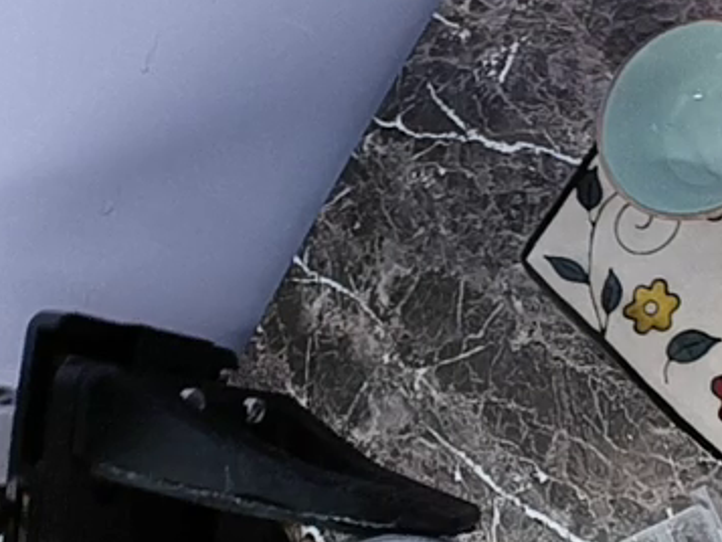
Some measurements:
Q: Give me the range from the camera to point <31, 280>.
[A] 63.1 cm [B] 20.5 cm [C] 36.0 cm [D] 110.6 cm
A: [A] 63.1 cm
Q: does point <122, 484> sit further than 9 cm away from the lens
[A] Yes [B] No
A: [A] Yes
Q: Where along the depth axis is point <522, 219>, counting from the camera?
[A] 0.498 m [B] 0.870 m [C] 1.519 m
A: [A] 0.498 m
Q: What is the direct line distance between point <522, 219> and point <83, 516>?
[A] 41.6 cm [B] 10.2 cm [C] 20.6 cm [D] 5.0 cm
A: [A] 41.6 cm
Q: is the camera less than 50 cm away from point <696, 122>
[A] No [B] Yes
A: [B] Yes
